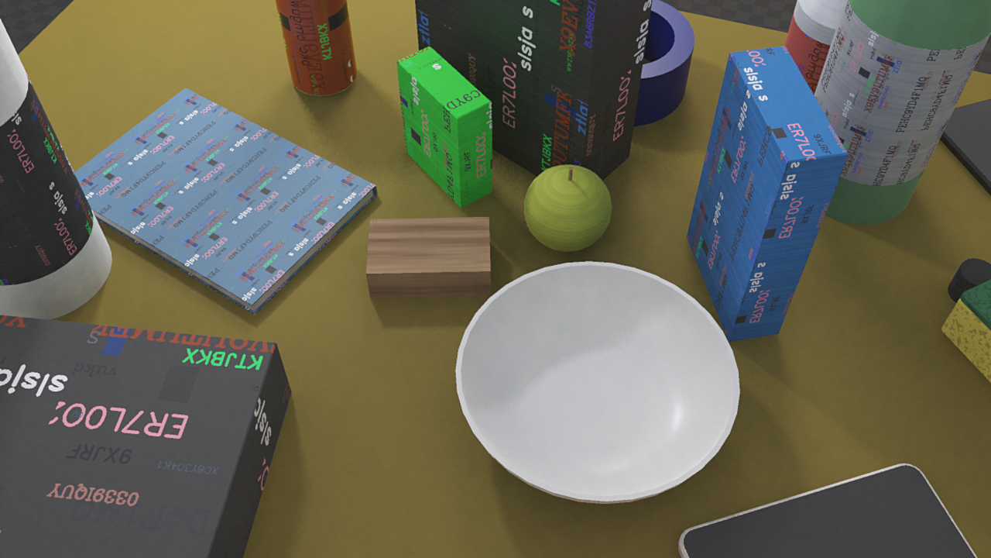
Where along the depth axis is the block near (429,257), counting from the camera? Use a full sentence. The range from the camera to the block near (429,257) is 64.5 cm.
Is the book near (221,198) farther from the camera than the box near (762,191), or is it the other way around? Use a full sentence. Out of the book near (221,198) and the box near (762,191), the one further from the camera is the book.
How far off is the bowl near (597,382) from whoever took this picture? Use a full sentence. Looking through the camera, the bowl near (597,382) is about 61.0 cm away.
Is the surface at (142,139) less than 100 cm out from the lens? yes
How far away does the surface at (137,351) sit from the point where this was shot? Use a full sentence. Seen from the camera, the surface at (137,351) lies at a depth of 56.3 cm.
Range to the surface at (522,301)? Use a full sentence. The surface at (522,301) sits 62.1 cm from the camera.
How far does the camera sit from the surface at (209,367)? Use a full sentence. The surface at (209,367) lies at roughly 55.6 cm from the camera.
